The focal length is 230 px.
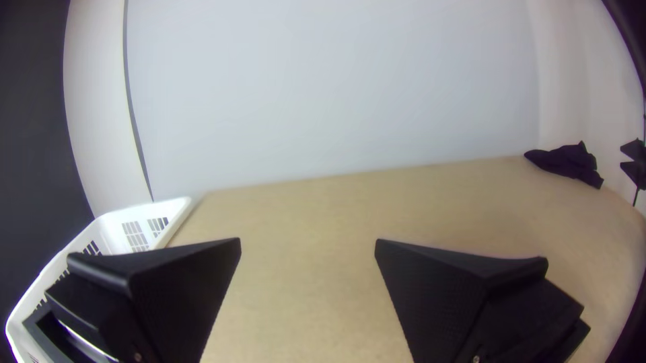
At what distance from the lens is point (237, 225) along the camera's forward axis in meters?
0.391

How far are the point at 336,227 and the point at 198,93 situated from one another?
55.4 centimetres

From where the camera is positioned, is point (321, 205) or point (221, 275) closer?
point (221, 275)

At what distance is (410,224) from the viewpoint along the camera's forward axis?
0.328m

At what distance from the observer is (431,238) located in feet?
0.941

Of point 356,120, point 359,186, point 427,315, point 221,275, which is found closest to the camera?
point 427,315

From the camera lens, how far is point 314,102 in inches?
23.66

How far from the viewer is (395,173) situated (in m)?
0.519

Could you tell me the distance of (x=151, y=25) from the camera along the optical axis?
0.493 metres

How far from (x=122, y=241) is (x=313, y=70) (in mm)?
757

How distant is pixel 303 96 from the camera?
59.5 centimetres

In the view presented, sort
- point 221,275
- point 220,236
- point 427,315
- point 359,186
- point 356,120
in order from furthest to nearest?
point 356,120
point 359,186
point 220,236
point 221,275
point 427,315

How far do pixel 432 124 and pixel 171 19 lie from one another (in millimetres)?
874

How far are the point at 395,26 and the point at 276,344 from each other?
0.722 meters

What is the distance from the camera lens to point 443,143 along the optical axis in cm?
62.6

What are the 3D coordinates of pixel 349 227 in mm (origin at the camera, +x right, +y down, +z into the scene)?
(65, 63, 345)

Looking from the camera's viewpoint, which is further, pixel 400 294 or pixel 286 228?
pixel 286 228

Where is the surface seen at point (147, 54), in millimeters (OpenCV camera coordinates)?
(-524, -433, 540)

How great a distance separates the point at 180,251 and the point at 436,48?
0.740 metres

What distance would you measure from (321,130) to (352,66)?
0.198m

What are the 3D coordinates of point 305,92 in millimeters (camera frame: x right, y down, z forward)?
(-4, -252, 590)

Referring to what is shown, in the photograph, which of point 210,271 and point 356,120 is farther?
point 356,120

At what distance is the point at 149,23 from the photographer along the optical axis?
489 millimetres
